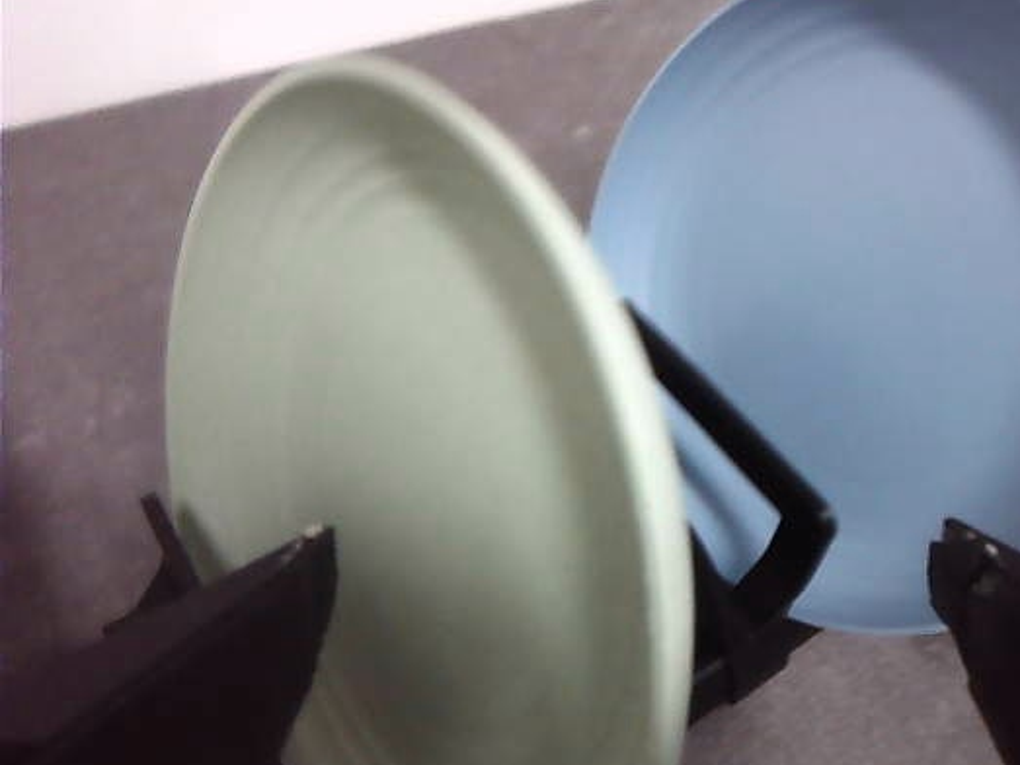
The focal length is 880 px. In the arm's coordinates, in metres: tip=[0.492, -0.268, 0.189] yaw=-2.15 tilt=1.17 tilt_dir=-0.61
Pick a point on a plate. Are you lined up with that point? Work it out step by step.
Plate: pixel (900, 201)
Spot straight below the gripper: (637, 553)
Error right in the picture ≈ 0.088 m
Error up in the picture ≈ 0.169 m
Picture right, in the arm's axes = (cos(yaw), sin(yaw)) = (cos(-2.15), sin(-2.15)) = (-0.547, -0.837)
Picture up, in the arm's axes = (-sin(yaw), cos(yaw)) = (0.837, -0.547)
Move = error right × picture right + error up × picture up = 0.088 × (-0.547, -0.837) + 0.169 × (0.837, -0.547) = (0.093, -0.166) m
Goal = tip + move = (0.492, -0.268) + (0.093, -0.166) = (0.585, -0.434) m
Length of the move = √(0.093² + (-0.166)²) = 0.190 m
Lined up (within 0.02 m)? 0.190 ≥ 0.02, so no
